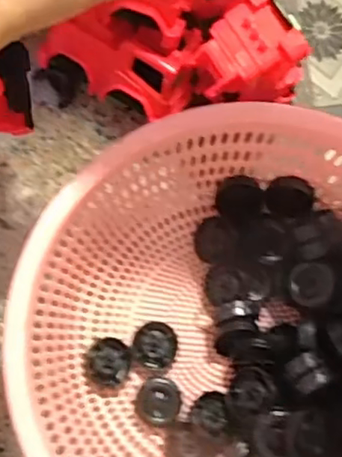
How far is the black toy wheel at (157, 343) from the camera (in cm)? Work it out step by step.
Endpoints: (155, 321), (155, 370)
True size ≈ 4.9 cm
Size in the image = 370 - 321 = 49 px
Focal length ≈ 600 px
Depth = focal length * true size / size in the image = 600 * 4.9 / 49 = 60.0 cm
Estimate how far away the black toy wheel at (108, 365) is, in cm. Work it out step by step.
Endpoints: (108, 336), (108, 388)
True size ≈ 5.0 cm
Size in the image = 388 - 336 = 52 px
Depth = focal length * true size / size in the image = 600 * 5.0 / 52 = 57.7 cm
